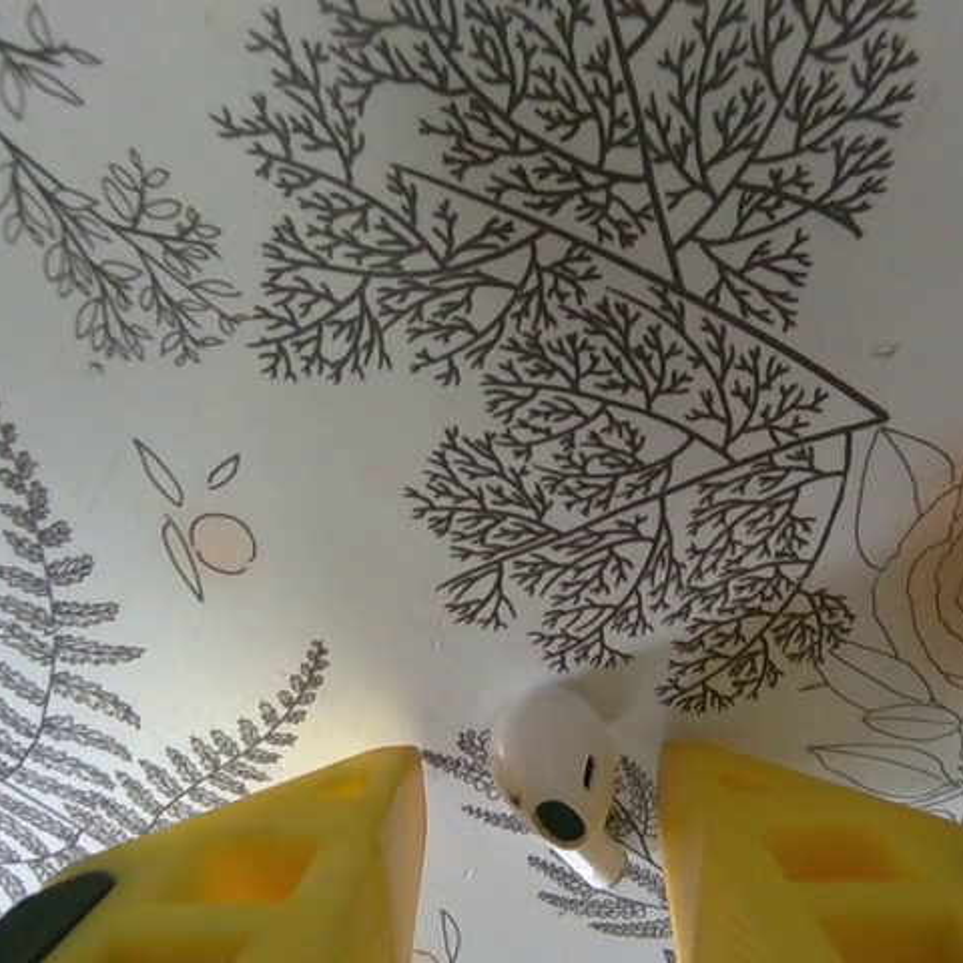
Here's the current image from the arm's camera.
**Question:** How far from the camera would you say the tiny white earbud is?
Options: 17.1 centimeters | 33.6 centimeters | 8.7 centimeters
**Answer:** 8.7 centimeters

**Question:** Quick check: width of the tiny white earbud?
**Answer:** 1.2 centimeters

